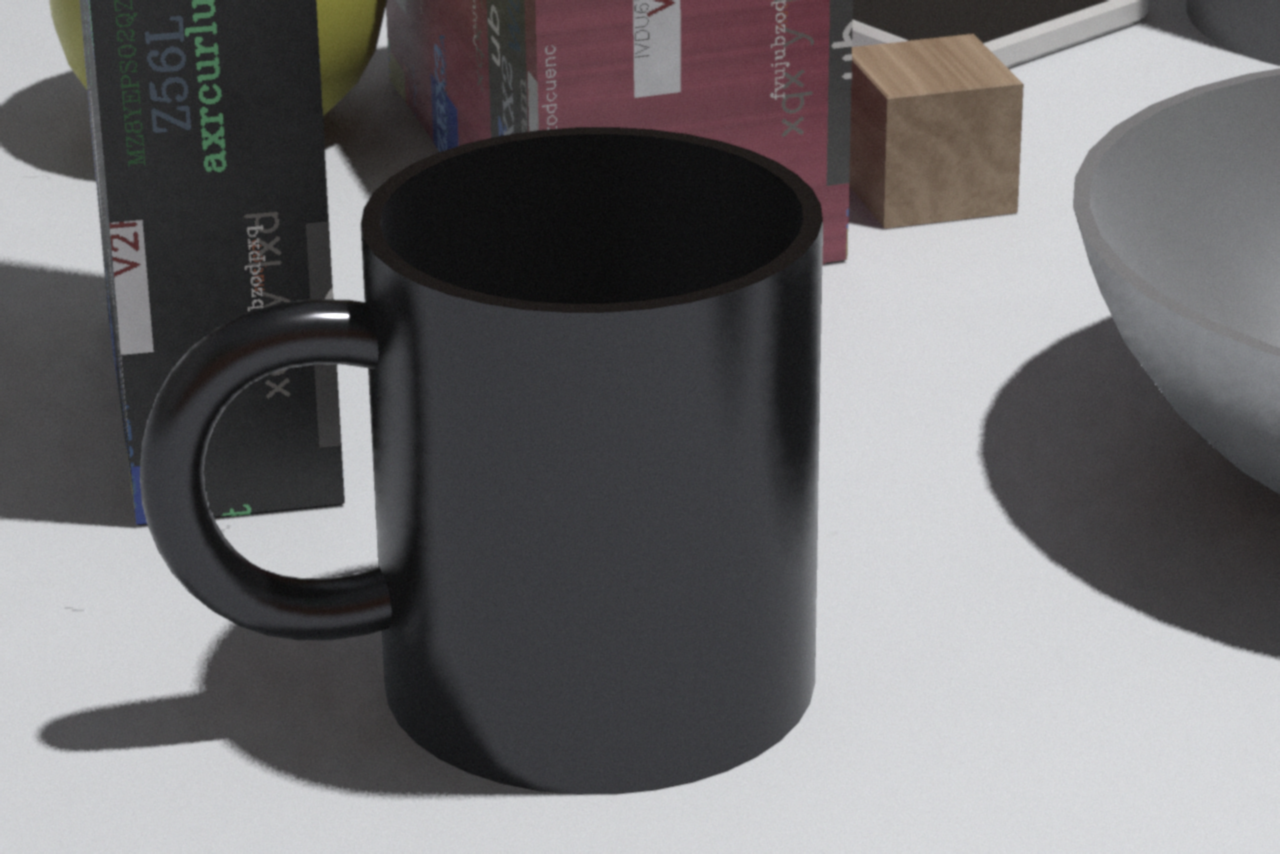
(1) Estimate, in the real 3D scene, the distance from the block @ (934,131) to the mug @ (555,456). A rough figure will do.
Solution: 0.23 m
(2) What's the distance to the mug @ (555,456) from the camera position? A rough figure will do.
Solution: 0.49 m
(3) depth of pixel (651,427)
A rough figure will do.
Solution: 0.49 m
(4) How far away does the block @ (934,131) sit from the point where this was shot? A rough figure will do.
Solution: 0.70 m
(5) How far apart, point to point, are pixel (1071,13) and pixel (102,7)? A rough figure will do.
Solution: 0.32 m
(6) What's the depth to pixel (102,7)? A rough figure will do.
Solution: 0.55 m
